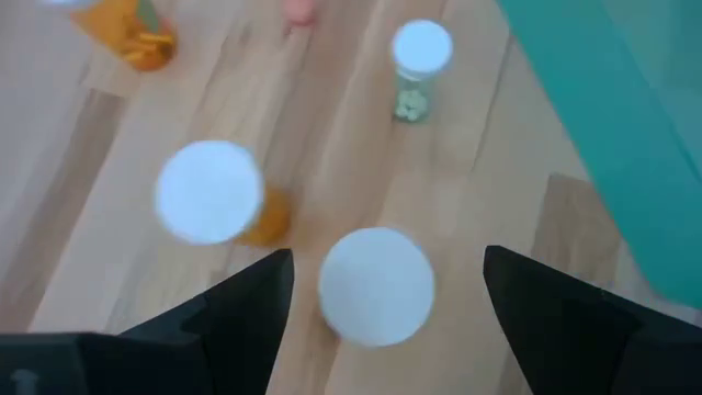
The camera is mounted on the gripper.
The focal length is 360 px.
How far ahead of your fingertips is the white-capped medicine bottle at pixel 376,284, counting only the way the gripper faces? about 0.8 inches
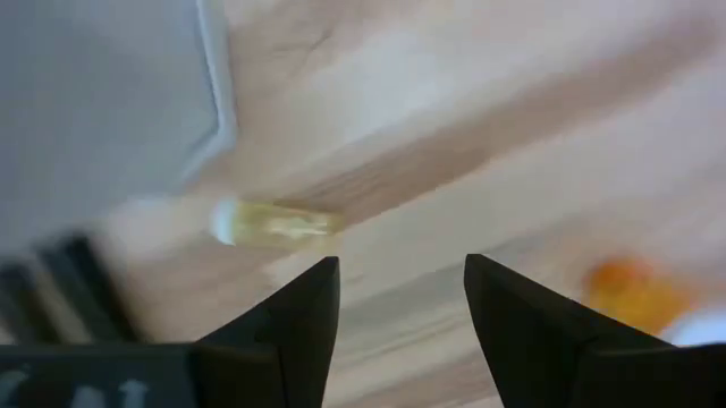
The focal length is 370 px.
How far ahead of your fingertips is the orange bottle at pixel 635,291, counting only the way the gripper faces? about 3.3 inches
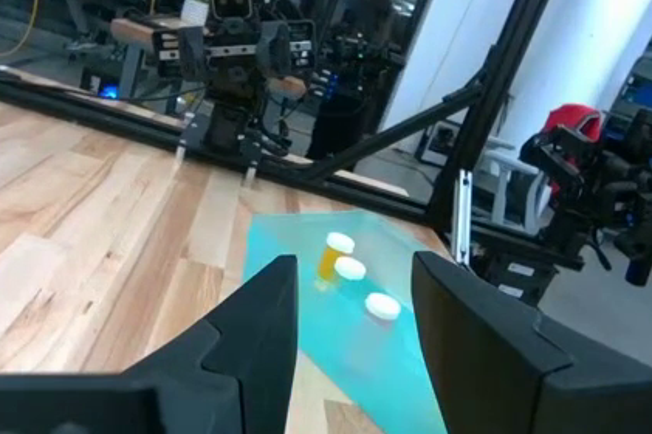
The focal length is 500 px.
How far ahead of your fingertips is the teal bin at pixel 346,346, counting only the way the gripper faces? about 8.7 inches
